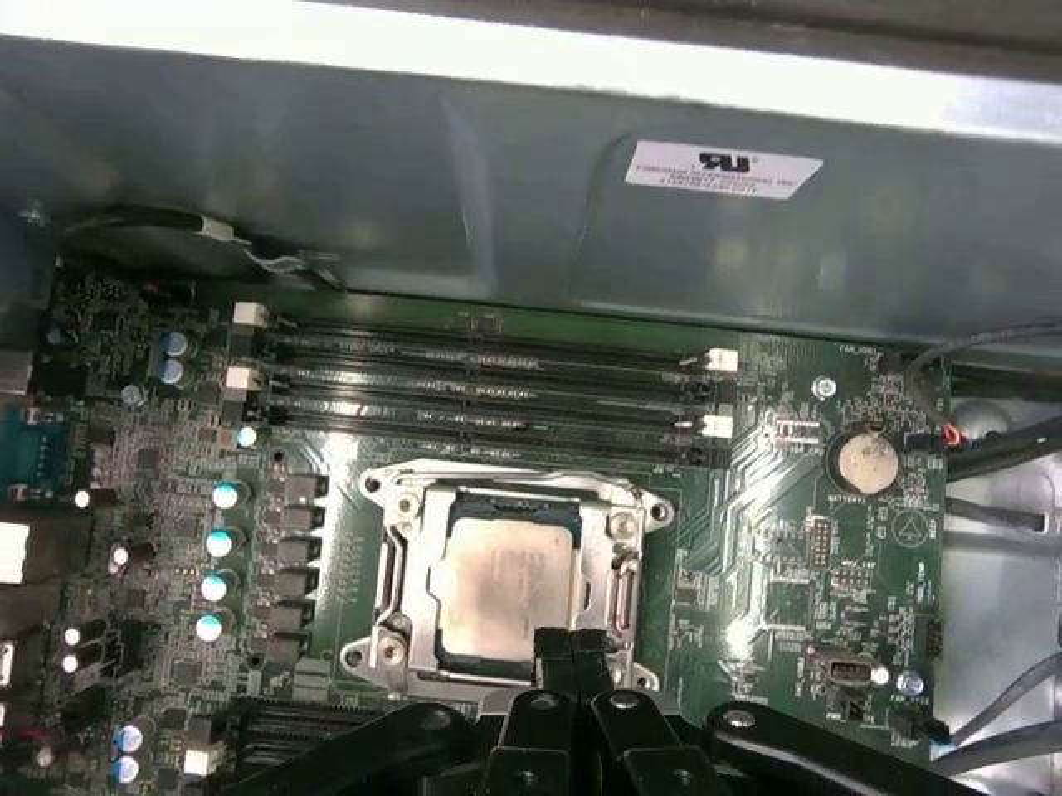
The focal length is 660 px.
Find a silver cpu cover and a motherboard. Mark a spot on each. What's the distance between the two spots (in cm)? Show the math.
Silver cpu cover: at (495, 554), depth ≈ 20.7 cm
Motherboard: at (322, 504), depth ≈ 21.4 cm
Difference in the image plane ≈ 5.8 cm
Depth difference = 21.4 − 20.7 = 0.7 cm
Distance = √(difference in the image plane² + depth difference²) = √(5.8² + 0.7²) = 5.8 cm
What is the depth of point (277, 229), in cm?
17.7
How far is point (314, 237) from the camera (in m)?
0.18
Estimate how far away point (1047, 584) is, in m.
0.23
